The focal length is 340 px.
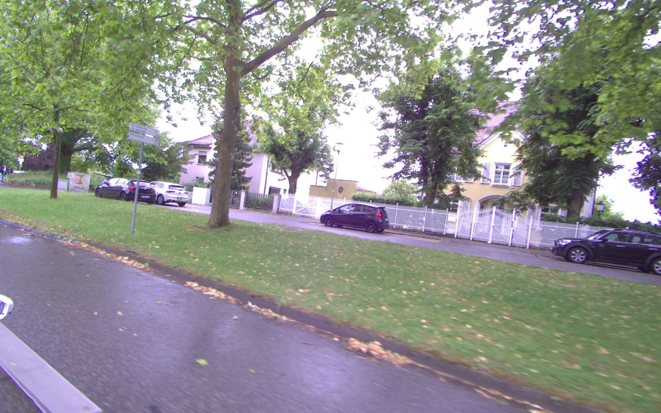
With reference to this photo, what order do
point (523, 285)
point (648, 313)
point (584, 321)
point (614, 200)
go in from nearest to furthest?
point (584, 321), point (648, 313), point (523, 285), point (614, 200)

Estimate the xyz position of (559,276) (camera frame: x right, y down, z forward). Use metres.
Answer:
(5.84, 1.49, 8.70)

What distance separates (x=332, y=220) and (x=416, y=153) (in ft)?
25.6

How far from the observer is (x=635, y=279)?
409 inches

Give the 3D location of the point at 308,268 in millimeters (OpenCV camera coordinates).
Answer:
(-500, 1087, 7300)

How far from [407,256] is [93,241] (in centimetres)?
807

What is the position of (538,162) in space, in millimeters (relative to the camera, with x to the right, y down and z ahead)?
(14057, -3495, 23083)

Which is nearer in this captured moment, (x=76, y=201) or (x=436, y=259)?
(x=436, y=259)

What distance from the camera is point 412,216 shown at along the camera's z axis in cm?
2277

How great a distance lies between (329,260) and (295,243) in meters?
1.81

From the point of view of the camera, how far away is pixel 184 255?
7.59 m

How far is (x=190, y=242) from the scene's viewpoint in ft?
29.4

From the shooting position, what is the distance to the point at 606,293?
7.13 meters

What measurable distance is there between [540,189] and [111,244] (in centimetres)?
2373

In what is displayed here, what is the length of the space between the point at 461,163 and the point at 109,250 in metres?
23.6

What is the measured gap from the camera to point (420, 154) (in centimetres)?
2373

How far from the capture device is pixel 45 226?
9922 millimetres

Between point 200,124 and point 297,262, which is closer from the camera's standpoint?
point 297,262

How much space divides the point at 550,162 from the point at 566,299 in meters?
18.8

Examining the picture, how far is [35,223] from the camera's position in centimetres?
1018

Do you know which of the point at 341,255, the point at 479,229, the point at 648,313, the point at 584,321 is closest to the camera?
the point at 584,321

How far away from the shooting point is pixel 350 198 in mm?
29999

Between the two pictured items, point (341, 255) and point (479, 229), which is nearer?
point (341, 255)
